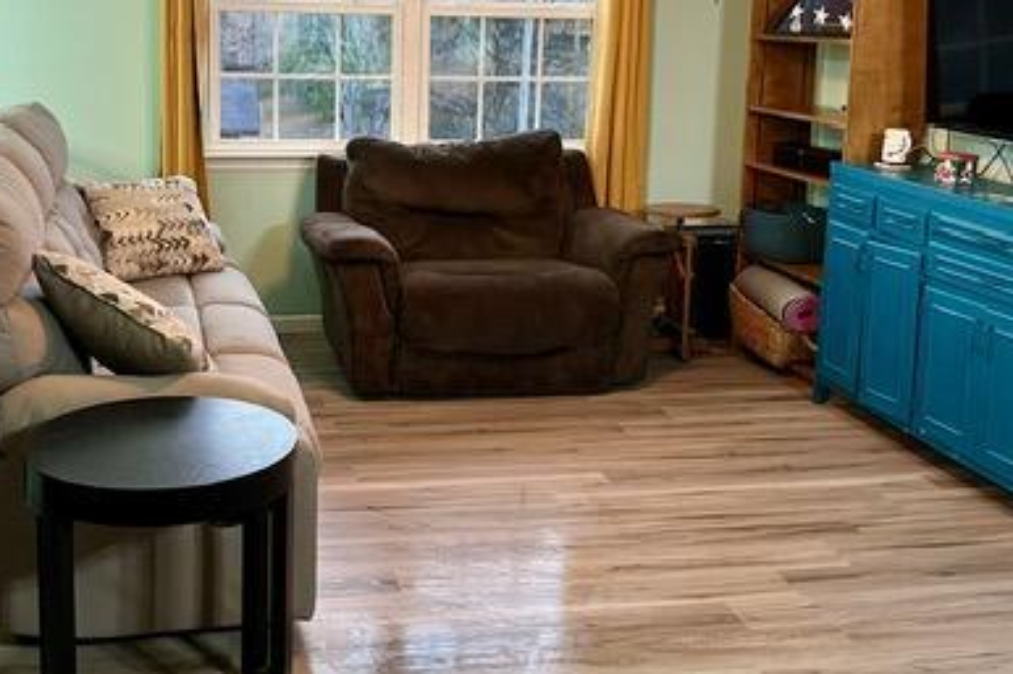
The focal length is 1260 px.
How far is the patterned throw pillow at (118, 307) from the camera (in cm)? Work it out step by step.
Edges: (33, 266), (202, 367)
Physical span ≈ 44.5 cm
Span in the image = √((202 - 33)² + (367 - 266)²) = 197 px
Depth = focal length × physical span / span in the image = 1260 × 44.5 / 197 = 284.6 cm
